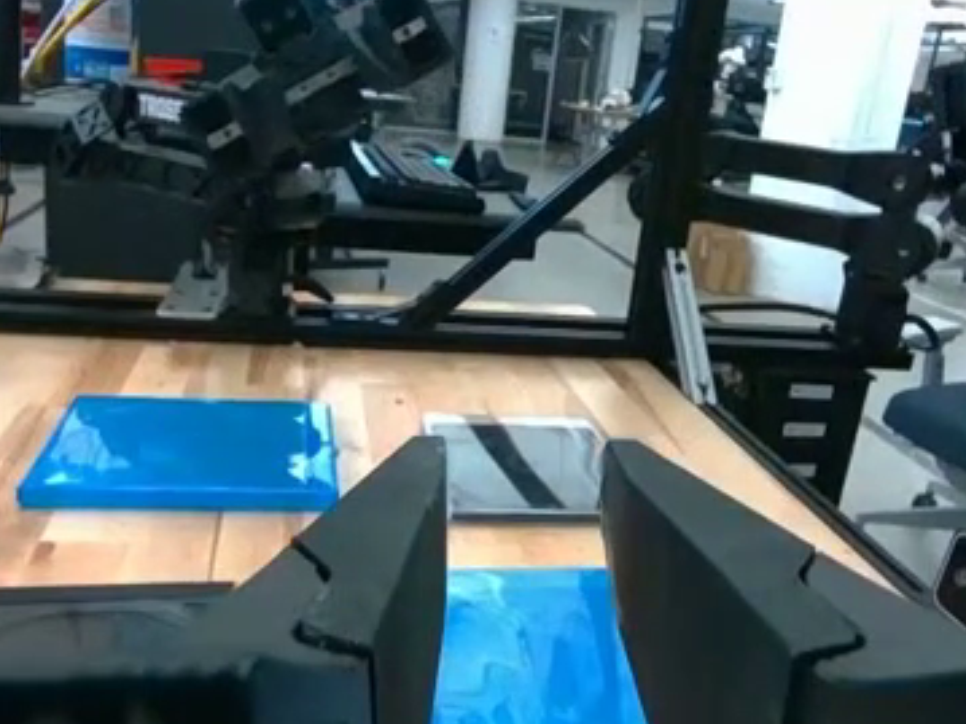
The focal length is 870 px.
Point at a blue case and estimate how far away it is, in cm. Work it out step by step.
Position in the image: (141, 453)
Opposite edges: (45, 451), (335, 457)
Size in pixels = sqrt((335 - 45)**2 + (457 - 451)**2) = 290 px
Real size ~ 15.6 cm
Distance from the camera = focal length * real size / size in pixels = 870 * 15.6 / 290 = 46.8 cm
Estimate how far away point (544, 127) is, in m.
4.534
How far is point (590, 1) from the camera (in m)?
4.609
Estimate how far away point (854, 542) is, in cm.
45.9
